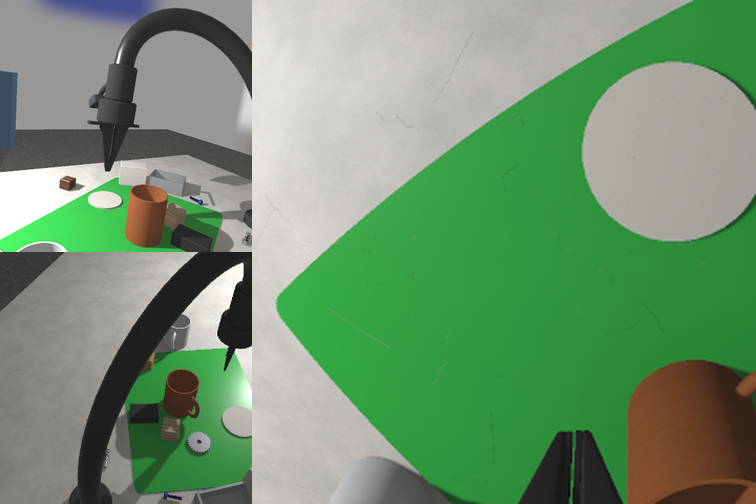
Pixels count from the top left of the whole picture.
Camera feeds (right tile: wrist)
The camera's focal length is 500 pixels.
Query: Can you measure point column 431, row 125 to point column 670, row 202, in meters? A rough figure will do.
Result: 0.13m
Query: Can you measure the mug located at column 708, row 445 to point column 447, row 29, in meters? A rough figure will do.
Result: 0.24m
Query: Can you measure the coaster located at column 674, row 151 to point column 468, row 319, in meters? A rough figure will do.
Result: 0.15m
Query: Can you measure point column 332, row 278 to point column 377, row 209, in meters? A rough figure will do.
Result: 0.06m
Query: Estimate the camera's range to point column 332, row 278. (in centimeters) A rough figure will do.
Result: 30cm
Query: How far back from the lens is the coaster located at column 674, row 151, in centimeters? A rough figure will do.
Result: 23cm
